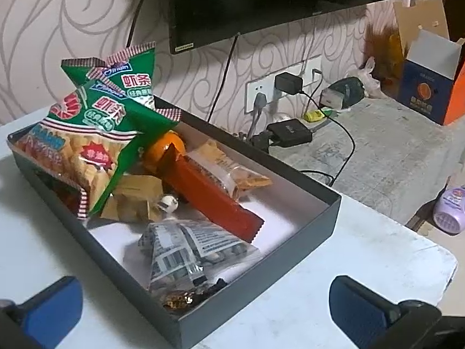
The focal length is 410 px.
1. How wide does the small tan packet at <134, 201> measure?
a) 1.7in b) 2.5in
a)
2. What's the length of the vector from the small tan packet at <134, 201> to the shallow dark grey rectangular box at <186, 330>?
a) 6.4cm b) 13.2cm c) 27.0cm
b)
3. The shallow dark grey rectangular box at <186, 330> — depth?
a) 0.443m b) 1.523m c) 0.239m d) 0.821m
c)
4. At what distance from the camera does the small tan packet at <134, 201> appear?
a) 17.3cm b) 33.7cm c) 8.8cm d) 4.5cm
b)
